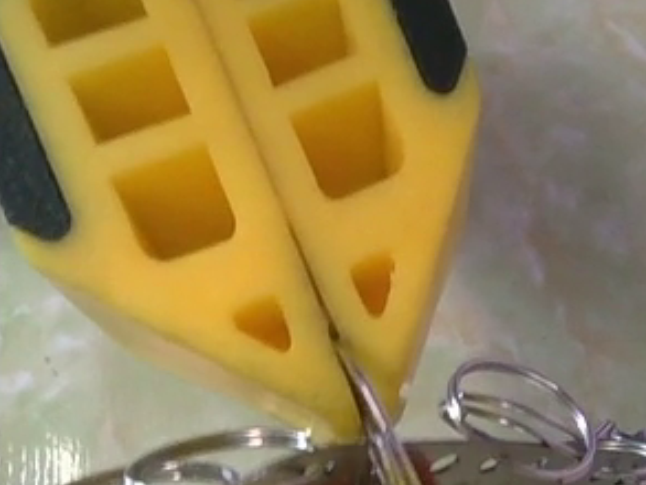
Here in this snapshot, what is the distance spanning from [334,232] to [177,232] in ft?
0.059

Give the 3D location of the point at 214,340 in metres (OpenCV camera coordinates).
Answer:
(-0.011, 0.010, 0.089)

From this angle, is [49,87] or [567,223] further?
[567,223]

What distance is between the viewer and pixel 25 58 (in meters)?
0.089

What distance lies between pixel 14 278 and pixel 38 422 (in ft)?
0.192

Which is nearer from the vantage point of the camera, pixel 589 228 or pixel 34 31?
pixel 34 31

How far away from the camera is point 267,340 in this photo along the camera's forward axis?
0.093m

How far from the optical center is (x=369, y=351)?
9.0 centimetres

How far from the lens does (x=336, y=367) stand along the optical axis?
0.295 ft

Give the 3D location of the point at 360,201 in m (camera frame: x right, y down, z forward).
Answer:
(0.004, -0.004, 0.092)

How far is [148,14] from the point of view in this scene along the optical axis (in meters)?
0.090

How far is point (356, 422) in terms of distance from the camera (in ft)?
0.302

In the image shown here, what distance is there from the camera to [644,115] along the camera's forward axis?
0.337 meters

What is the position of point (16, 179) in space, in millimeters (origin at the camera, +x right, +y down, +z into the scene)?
(-30, -6, 90)

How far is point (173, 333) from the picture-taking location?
8.9cm

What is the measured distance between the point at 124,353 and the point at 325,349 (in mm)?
225

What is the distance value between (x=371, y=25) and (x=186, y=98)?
2.1 centimetres

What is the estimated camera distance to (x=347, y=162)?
0.098 metres

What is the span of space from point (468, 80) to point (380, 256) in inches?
0.86

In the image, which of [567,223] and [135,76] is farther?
[567,223]
